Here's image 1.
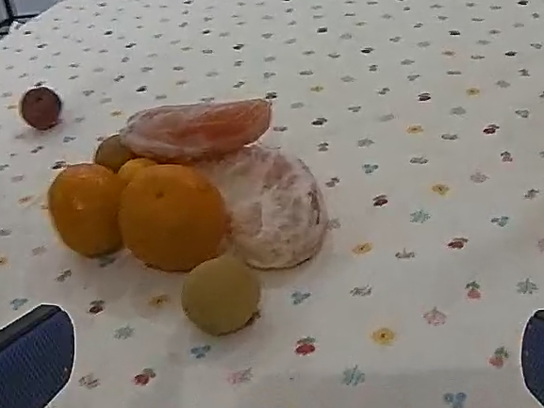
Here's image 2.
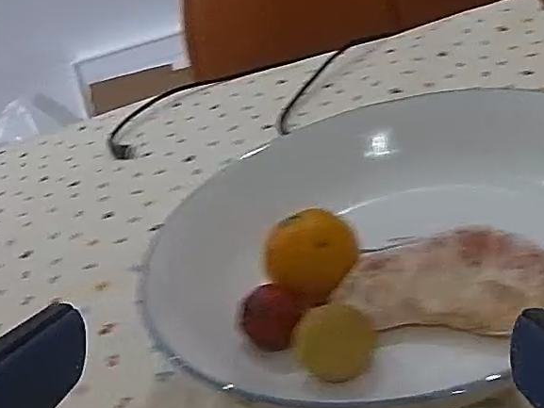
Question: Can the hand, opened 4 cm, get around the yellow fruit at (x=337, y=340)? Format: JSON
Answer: {"result": true}

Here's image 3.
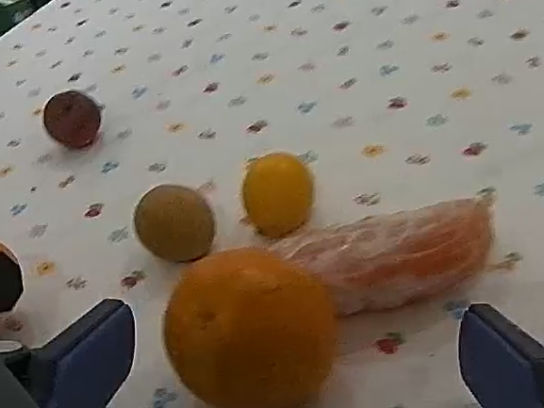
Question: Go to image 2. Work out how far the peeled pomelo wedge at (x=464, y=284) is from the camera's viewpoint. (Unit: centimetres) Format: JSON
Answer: {"result_cm": 23.8}

